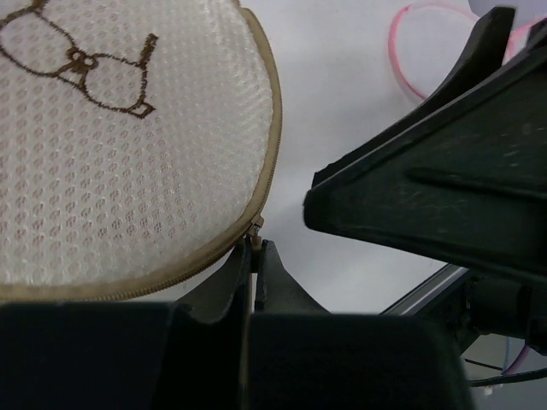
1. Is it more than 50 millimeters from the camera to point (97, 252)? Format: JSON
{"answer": true}
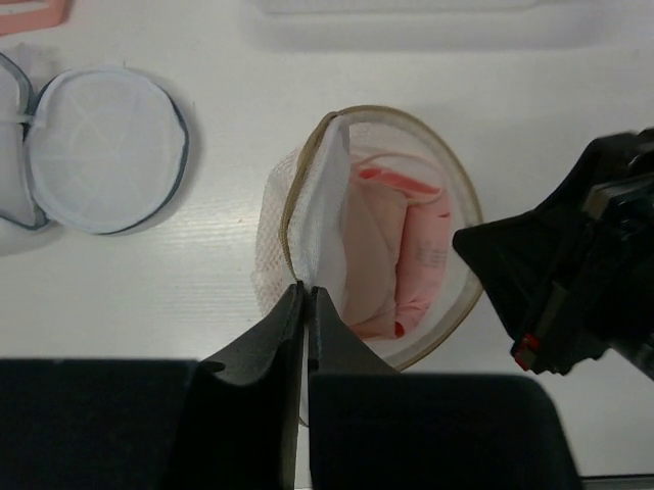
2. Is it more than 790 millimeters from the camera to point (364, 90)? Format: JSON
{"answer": false}
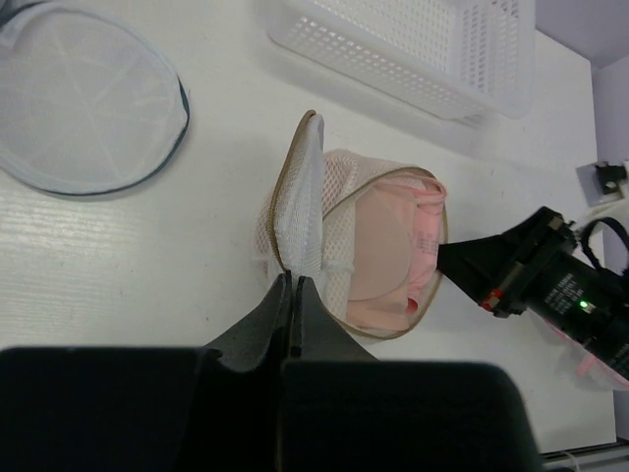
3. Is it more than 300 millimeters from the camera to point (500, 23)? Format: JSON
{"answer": true}
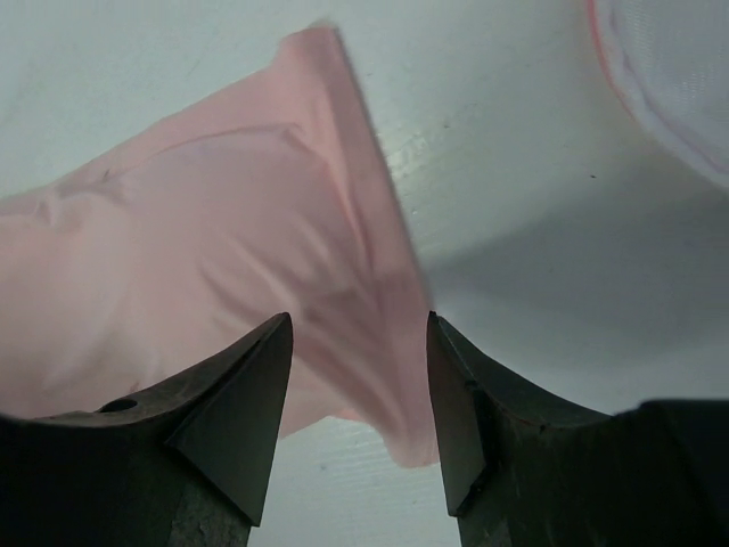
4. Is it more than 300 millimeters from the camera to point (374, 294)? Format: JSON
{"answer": false}
